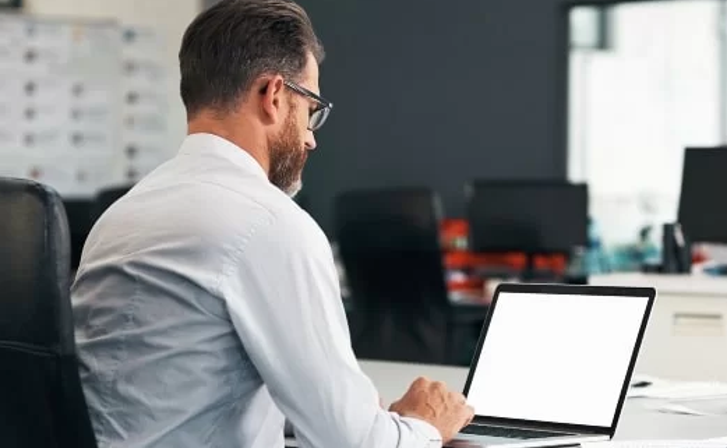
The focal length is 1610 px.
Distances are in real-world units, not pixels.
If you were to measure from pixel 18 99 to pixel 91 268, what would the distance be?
18.1ft

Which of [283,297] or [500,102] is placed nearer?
[283,297]

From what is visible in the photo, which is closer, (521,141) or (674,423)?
(674,423)

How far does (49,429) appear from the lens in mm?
1889

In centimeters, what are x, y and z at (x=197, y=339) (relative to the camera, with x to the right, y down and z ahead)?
(-21, 15, 207)

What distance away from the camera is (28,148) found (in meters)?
7.53

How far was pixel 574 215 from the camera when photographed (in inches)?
247

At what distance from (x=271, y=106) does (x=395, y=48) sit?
541 cm

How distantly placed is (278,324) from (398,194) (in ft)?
12.2

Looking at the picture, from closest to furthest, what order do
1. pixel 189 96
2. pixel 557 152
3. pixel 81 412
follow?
pixel 81 412 → pixel 189 96 → pixel 557 152

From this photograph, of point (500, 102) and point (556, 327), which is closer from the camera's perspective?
point (556, 327)

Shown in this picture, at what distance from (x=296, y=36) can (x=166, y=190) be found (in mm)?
291

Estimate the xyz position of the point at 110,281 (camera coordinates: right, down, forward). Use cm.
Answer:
(-33, 7, 211)

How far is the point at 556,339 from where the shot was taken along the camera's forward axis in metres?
2.51

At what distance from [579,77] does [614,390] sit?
4.80 meters

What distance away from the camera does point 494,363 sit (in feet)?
8.50

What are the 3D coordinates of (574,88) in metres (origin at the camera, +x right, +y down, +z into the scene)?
(0.93, -0.60, 7.09)

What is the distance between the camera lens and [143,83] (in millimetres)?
7886

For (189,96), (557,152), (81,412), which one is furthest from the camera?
(557,152)

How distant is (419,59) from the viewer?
7525mm

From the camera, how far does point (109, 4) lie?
7.79m

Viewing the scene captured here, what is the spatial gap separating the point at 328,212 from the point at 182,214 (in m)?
5.80

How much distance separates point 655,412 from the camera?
8.86 feet
